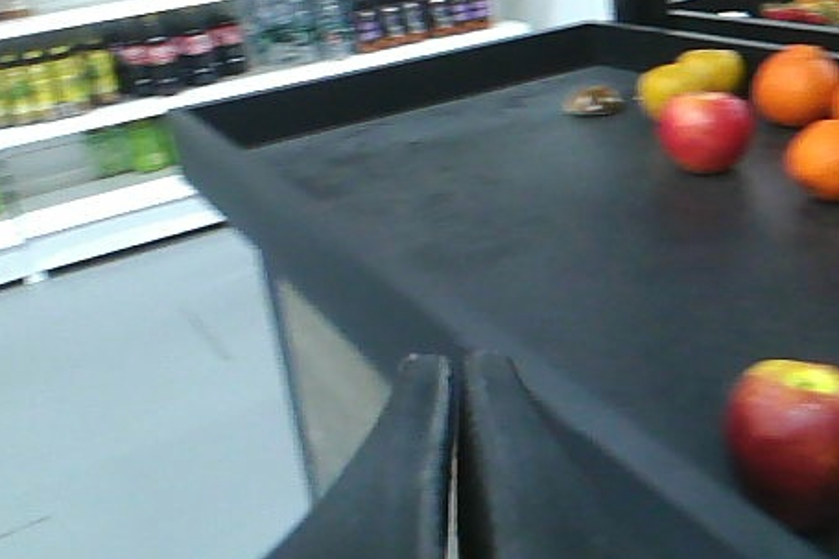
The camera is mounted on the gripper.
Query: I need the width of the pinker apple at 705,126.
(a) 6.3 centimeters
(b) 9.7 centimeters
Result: b
